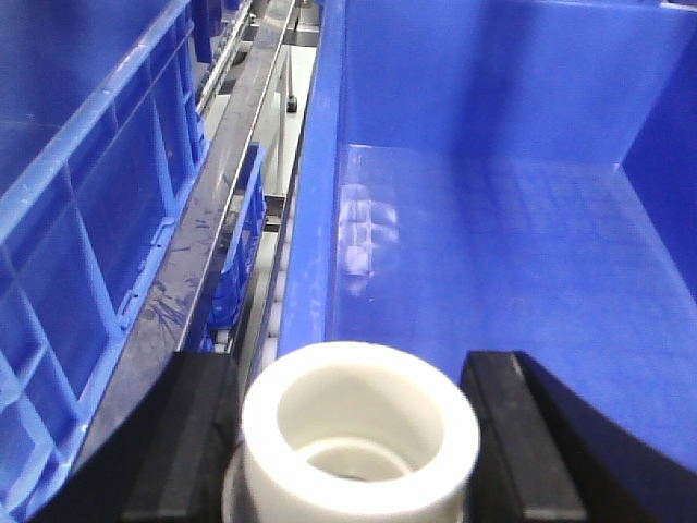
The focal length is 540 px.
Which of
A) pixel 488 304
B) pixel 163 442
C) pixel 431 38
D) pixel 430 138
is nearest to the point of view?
pixel 163 442

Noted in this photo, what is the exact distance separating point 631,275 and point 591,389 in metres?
0.138

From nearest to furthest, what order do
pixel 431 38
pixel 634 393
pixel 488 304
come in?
pixel 634 393 → pixel 488 304 → pixel 431 38

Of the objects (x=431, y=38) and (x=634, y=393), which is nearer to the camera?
(x=634, y=393)

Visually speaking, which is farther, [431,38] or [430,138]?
[430,138]

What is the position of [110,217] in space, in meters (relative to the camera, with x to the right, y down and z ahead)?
(-0.151, -0.018, 0.346)

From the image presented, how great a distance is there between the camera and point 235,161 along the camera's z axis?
50.9 cm

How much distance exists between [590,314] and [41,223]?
0.380 meters

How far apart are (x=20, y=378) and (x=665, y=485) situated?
26.5cm

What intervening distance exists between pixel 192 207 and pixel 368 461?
388 millimetres

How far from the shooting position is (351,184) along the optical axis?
527 millimetres

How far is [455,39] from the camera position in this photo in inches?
19.55

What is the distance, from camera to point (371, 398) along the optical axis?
101mm

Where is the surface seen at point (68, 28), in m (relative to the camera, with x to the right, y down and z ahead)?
(-0.267, -0.206, 0.519)

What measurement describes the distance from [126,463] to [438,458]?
0.150 feet

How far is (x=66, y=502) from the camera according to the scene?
7.0 centimetres

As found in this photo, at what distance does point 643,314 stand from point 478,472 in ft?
1.317

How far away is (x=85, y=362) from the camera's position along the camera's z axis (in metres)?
0.331

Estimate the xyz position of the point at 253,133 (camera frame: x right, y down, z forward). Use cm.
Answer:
(-9.6, -11.2, 54.4)

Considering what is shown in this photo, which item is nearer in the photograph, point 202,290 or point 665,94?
point 202,290

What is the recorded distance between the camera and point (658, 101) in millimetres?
516

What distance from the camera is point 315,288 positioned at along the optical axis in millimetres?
202

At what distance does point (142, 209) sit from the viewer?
0.403 meters
